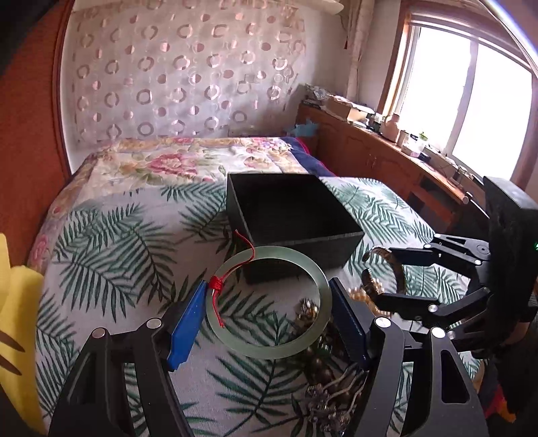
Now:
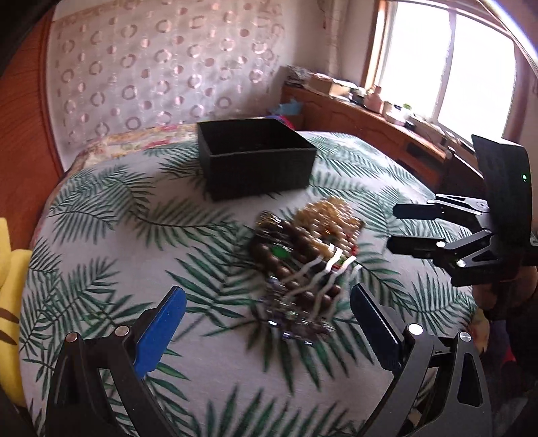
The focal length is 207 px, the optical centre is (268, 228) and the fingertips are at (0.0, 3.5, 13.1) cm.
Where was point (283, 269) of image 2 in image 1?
[326, 372]
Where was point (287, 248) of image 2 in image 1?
[329, 347]
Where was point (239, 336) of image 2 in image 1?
[282, 430]
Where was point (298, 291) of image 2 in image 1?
[339, 393]
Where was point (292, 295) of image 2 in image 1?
[333, 398]
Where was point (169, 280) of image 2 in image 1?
[212, 380]
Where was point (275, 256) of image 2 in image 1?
[318, 358]
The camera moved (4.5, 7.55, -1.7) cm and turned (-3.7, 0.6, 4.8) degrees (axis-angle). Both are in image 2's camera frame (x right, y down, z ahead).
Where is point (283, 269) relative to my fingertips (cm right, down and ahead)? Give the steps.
Same point in image 1: (326, 372)
Lens distortion: too large to triangulate
Estimated depth ≈ 16.3 cm
Right of the camera = (x − centre x) × depth / focal length = (283 − 268) × 16.3 / 207 = 1.2 cm
Down from the camera = (y − centre y) × depth / focal length = (269 − 228) × 16.3 / 207 = 3.2 cm
From the fingertips = (right, down, depth) − fingertips = (1.2, 3.2, 16.3) − (0.0, 3.5, 13.1) = (1.2, -0.3, 3.2) cm
Would closing now pinch that exact spot? no
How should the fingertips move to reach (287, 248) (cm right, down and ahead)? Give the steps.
Same point in image 1: (329, 347)
Lens distortion: too large to triangulate
Estimated depth ≈ 18.3 cm
Right of the camera = (x − centre x) × depth / focal length = (287 − 268) × 18.3 / 207 = 1.7 cm
Down from the camera = (y − centre y) × depth / focal length = (248 − 228) × 18.3 / 207 = 1.8 cm
From the fingertips = (right, down, depth) − fingertips = (1.7, 1.8, 18.3) − (0.0, 3.5, 13.1) = (1.7, -1.7, 5.2) cm
Would closing now pinch that exact spot? no
